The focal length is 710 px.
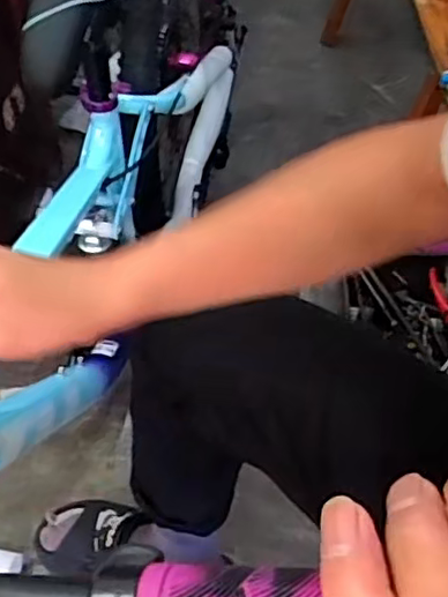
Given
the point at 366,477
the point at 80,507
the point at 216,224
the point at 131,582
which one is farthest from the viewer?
the point at 80,507

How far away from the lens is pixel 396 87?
5.990ft

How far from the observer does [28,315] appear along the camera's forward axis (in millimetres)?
398

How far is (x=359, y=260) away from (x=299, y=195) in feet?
0.206

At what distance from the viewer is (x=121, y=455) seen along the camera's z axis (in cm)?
109.4

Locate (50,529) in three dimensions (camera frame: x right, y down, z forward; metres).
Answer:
(-0.236, 0.314, 0.959)

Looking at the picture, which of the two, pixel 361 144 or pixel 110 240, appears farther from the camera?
pixel 110 240

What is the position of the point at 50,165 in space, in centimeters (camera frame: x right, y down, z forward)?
(-36.8, -28.1, 149.9)

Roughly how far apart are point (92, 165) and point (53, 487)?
534 millimetres

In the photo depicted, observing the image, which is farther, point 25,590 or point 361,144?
point 361,144

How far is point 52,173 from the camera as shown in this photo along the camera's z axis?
1.502 meters

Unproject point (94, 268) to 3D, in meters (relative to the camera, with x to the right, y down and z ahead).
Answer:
(-0.078, -0.018, 0.426)

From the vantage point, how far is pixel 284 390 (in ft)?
1.999

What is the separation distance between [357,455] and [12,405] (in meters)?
0.304

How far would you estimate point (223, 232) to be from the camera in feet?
1.464

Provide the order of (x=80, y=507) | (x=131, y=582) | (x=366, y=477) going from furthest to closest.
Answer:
1. (x=80, y=507)
2. (x=366, y=477)
3. (x=131, y=582)

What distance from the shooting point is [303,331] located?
0.636 metres

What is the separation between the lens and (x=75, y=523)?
956mm

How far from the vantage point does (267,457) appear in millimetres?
609

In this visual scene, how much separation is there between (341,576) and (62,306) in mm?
263

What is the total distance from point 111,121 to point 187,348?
11.89 inches

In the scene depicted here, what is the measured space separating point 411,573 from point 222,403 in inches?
16.56

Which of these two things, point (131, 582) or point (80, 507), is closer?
point (131, 582)
